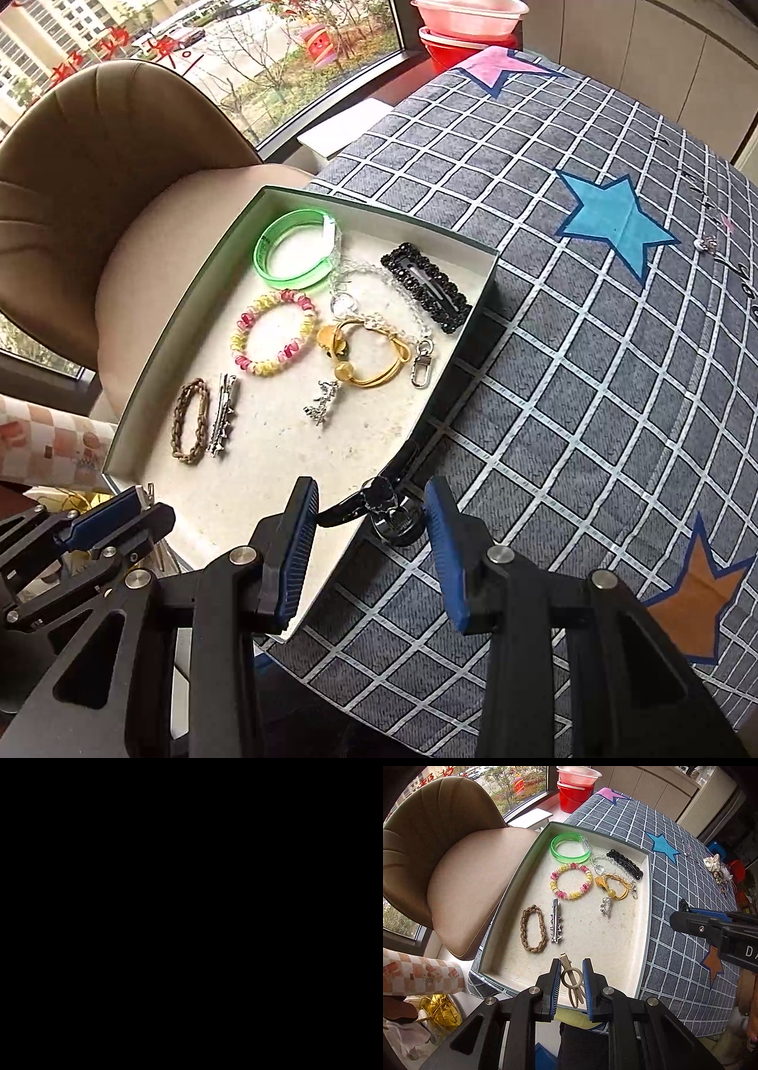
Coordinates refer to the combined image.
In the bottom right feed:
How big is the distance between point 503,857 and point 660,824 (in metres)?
0.55

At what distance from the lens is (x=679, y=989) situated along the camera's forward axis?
203 millimetres

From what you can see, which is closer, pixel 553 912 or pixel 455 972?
pixel 553 912

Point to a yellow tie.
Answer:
[613, 886]

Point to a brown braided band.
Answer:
[533, 929]

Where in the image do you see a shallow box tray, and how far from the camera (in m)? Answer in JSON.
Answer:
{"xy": [647, 916], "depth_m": 0.205}

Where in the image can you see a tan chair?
[448, 864]

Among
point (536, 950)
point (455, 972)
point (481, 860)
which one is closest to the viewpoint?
point (536, 950)

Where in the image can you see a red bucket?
[574, 796]

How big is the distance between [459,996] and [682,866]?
1249mm

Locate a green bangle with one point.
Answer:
(571, 847)

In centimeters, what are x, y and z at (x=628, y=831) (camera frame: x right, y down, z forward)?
(14.7, -24.6, 29.8)

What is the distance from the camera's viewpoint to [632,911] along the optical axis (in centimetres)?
23.1

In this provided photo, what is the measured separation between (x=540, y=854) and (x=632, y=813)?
1.201 ft

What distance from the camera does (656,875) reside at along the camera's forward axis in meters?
0.27

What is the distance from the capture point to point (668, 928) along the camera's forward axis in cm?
23.3

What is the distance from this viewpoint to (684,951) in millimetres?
225

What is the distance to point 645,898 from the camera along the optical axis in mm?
221

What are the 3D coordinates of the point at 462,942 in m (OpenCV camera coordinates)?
(-0.289, 0.046, 0.298)

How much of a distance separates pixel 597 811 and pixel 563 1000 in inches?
17.98

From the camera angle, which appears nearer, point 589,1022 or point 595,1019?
point 595,1019

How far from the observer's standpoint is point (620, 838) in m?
0.28

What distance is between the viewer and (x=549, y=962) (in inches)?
7.69
